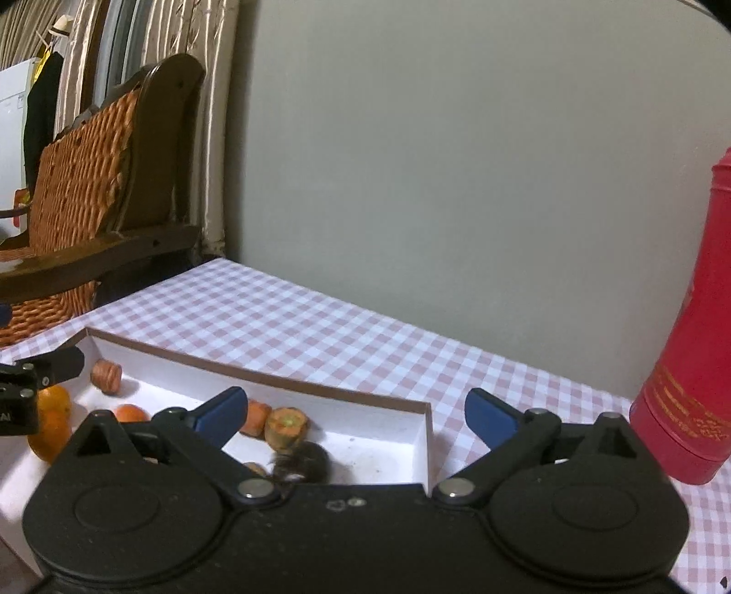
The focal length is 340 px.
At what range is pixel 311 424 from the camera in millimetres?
252

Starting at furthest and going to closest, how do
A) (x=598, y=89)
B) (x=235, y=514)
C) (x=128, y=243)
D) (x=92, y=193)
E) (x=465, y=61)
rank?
(x=92, y=193)
(x=128, y=243)
(x=465, y=61)
(x=598, y=89)
(x=235, y=514)

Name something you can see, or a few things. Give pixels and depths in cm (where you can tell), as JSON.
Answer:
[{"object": "blurred dark round fruit", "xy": [303, 462], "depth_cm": 19.7}, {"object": "box", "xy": [256, 375], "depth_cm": 24.7}, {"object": "tall red canister", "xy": [689, 365]}, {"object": "tablecloth", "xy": [319, 329], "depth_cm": 40.5}]

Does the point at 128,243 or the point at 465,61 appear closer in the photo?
the point at 465,61

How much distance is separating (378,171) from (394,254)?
11.8cm

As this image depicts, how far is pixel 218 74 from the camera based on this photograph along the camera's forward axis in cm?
46.5

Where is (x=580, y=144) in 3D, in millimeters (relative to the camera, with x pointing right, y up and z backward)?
(253, 187, -290)

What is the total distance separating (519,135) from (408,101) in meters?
0.15

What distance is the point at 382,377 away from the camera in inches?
13.19

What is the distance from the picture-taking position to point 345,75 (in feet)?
1.35

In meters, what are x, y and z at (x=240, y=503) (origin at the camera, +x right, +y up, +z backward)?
(-0.021, -0.035, -0.052)

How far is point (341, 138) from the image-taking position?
1.480 ft

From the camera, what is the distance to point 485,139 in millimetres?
350

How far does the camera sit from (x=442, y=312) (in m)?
0.46

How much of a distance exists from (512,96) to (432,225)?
0.655ft

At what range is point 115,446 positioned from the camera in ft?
0.20

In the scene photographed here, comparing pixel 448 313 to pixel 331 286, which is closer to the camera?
pixel 448 313

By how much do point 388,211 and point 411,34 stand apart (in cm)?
26.1
